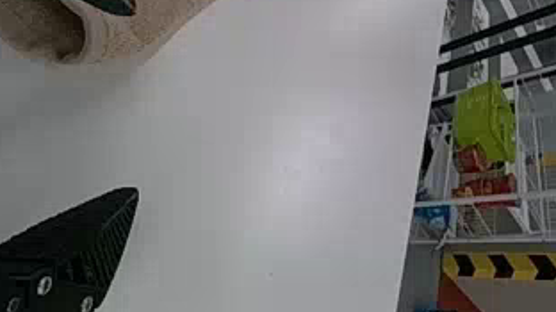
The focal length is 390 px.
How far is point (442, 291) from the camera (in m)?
2.091
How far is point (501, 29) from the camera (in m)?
2.081
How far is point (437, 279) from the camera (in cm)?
207.3
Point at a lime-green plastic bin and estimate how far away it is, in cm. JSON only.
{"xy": [485, 118], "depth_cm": 170.0}
